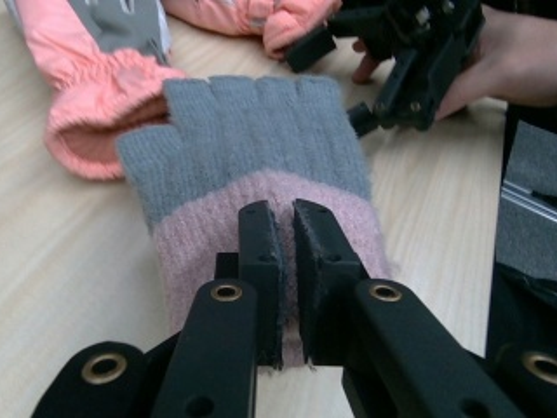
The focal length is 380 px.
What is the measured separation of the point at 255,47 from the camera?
1.117 ft

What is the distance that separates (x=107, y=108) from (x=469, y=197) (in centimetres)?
24.8

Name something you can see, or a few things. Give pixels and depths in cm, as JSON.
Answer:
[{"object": "grey-and-pink knitted fingerless glove", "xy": [263, 188], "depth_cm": 12.9}]

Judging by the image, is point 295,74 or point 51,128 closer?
point 51,128

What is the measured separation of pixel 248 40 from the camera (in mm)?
345

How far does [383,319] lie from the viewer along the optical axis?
6.4cm

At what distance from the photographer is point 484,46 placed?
0.266 metres

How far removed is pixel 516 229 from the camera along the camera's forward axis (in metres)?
1.333

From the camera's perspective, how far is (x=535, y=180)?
1488 mm

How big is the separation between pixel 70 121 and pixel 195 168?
8.5cm

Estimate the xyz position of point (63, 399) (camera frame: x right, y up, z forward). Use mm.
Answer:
(-29, -26, 48)

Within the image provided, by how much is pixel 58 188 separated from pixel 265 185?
14.7cm

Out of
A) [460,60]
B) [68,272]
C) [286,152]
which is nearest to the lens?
[286,152]

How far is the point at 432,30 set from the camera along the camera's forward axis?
9.53 inches

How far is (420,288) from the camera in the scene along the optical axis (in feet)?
0.742

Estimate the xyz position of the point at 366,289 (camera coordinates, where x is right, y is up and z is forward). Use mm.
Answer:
(16, -15, 73)

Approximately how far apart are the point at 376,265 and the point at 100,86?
0.176 m

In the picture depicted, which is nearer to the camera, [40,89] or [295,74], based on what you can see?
[40,89]
